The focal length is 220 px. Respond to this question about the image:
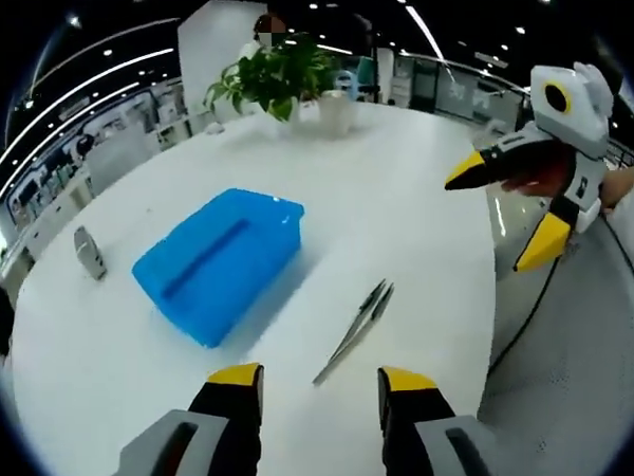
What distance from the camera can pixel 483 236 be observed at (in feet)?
0.89

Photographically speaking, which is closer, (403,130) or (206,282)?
(206,282)

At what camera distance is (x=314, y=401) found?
0.14 meters

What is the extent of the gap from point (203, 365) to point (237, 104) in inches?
27.07

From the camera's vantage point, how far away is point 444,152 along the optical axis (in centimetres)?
55.9

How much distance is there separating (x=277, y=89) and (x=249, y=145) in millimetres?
184

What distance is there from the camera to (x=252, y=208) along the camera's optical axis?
27.9 centimetres

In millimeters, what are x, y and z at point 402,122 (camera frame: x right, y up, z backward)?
(376, 533, -861)

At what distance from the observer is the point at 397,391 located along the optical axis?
73 millimetres

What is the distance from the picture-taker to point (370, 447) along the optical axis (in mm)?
103

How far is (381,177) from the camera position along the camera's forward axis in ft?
1.32

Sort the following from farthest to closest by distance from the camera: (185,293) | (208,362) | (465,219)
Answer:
1. (465,219)
2. (185,293)
3. (208,362)

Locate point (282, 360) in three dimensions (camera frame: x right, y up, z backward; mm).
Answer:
(-29, -100, -163)

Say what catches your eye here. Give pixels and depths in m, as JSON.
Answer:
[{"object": "tweezers", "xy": [354, 332], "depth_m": 0.180}]

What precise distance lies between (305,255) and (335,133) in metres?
0.47

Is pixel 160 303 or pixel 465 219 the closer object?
pixel 160 303

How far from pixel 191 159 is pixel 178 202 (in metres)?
0.29

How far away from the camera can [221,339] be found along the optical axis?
172 millimetres
